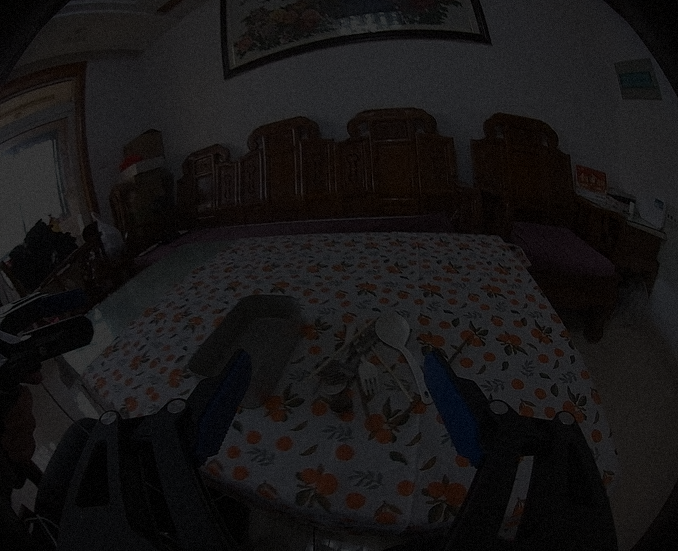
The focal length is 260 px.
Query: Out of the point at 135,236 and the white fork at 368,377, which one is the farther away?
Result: the point at 135,236
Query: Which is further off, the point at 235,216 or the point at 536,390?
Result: the point at 235,216
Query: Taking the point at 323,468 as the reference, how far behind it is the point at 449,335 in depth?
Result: 6.5 inches
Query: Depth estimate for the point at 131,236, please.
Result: 58.6 inches
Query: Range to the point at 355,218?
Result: 56.7 inches
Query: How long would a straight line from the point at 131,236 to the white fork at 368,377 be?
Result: 79.9 inches
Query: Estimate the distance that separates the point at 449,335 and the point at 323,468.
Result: 11.4 inches
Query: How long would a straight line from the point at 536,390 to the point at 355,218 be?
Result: 51.1 inches
